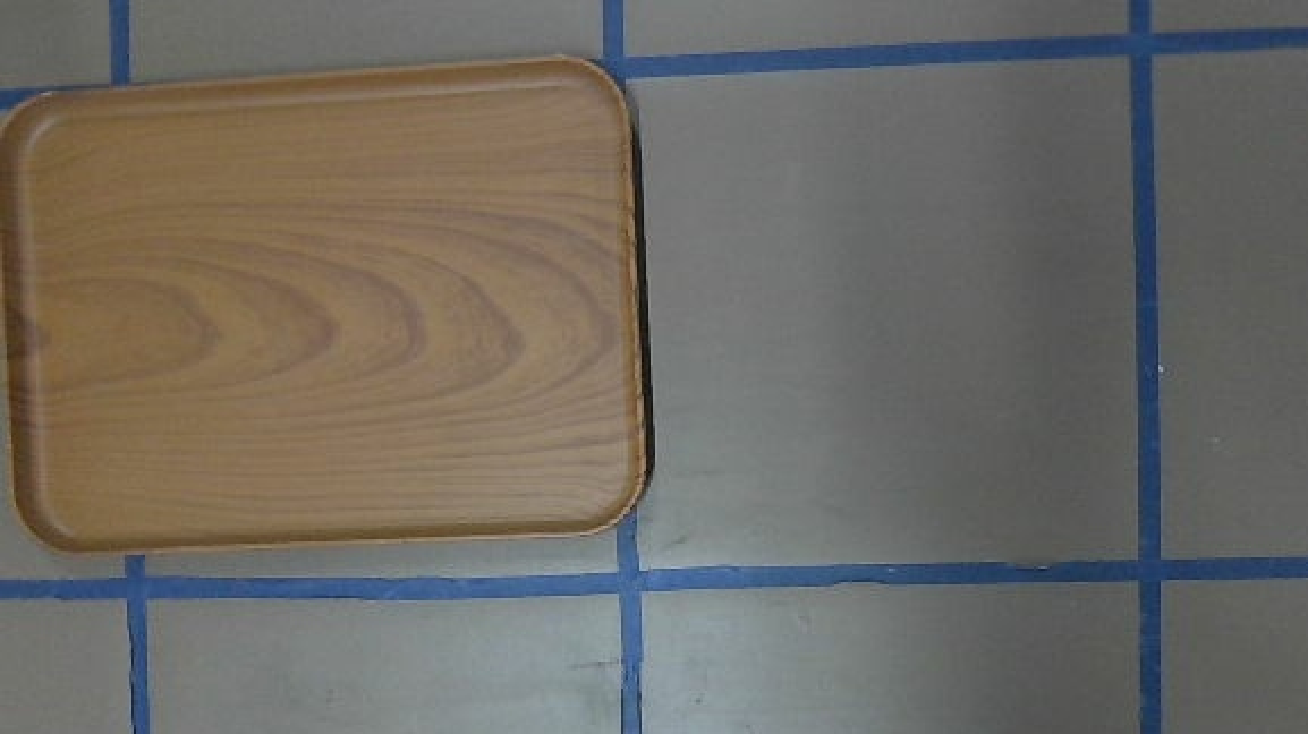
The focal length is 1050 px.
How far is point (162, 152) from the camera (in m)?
0.500
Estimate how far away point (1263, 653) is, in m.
0.481
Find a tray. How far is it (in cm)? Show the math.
Pixel: (320, 306)
Opposite edges: (311, 74), (332, 541)
Apparent size = sqrt((332 - 311)^2 + (541 - 74)^2) = 467 px
Real size: about 22.1 cm
Depth = focal length * real size / apparent size = 1050 * 22.1 / 467 = 49.7 cm
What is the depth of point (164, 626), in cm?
50.9
